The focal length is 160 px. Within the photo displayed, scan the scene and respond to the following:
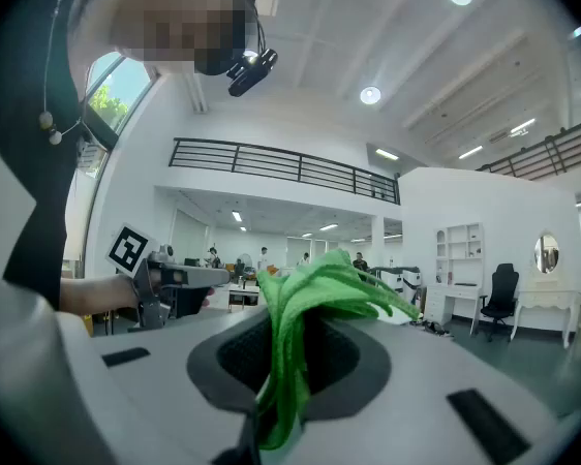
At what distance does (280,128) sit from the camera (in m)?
3.568

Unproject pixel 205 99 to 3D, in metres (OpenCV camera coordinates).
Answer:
(-2.124, -3.277, 2.840)

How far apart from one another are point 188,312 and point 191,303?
0.063 feet

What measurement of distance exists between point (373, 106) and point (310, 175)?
3749mm

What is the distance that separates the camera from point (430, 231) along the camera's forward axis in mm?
2805

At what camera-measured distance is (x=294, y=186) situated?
10.590 feet

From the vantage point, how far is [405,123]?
420.3 centimetres

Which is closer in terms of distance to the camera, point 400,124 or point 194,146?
point 194,146

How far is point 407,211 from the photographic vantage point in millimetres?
3529

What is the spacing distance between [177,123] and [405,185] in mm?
6081

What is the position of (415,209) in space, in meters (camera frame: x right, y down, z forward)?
(3.156, -0.575, 3.296)

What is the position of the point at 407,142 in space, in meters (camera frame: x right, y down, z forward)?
(4.284, -3.282, 4.368)

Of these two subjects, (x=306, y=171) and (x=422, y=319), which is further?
(x=306, y=171)

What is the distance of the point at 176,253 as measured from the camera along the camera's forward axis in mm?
4153

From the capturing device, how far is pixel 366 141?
4080mm

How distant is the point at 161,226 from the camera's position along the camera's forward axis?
3.184 m

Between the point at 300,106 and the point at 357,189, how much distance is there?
2.845 m

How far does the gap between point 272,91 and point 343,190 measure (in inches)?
139.10

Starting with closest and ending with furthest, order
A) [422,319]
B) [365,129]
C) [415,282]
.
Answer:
[422,319] < [415,282] < [365,129]

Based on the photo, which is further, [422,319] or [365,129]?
[365,129]

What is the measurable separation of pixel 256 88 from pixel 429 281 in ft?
21.633

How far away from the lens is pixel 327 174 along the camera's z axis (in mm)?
3614

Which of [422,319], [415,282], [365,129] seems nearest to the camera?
[422,319]
